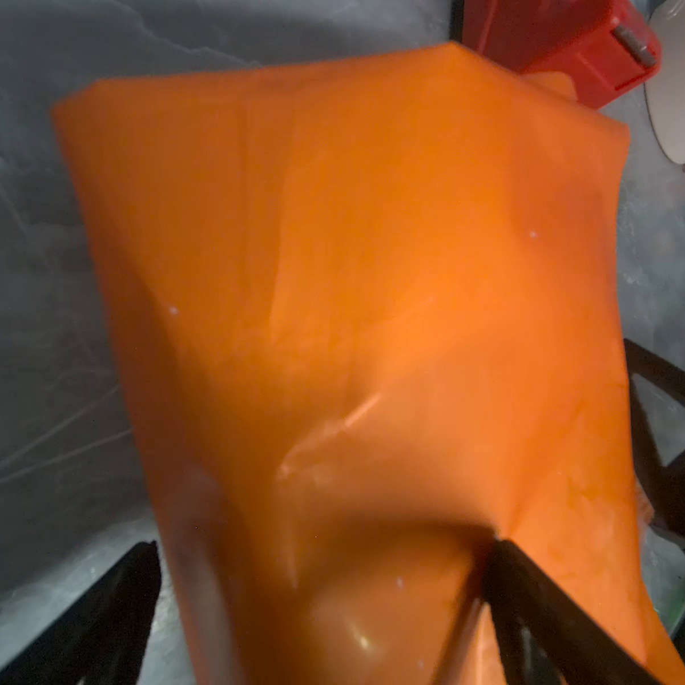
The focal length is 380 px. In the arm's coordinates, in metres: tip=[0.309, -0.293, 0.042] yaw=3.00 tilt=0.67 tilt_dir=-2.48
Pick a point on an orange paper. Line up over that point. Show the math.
Orange paper: at (352, 224)
Where the gripper would land: (323, 568)
Error right in the image ≈ -0.010 m, ignoring height (the point only appears right of the landing spot because of the viewpoint)
Error up in the image ≈ 0.070 m
Image right, in the arm's axes = (cos(yaw), sin(yaw)) = (cos(3.00), sin(3.00)) = (-0.990, 0.141)
Image up, in the arm's axes = (-sin(yaw), cos(yaw)) = (-0.141, -0.990)
Move = error right × image right + error up × image up = -0.010 × (-0.990, 0.141) + 0.070 × (-0.141, -0.990) = (0.000, -0.071) m
Goal = tip + move = (0.309, -0.293) + (0.000, -0.071) = (0.309, -0.364) m
Length of the move = √(0.000² + (-0.071)²) = 0.071 m
Lined up before moving (within 0.02 m)? 0.071 ≥ 0.02, so no
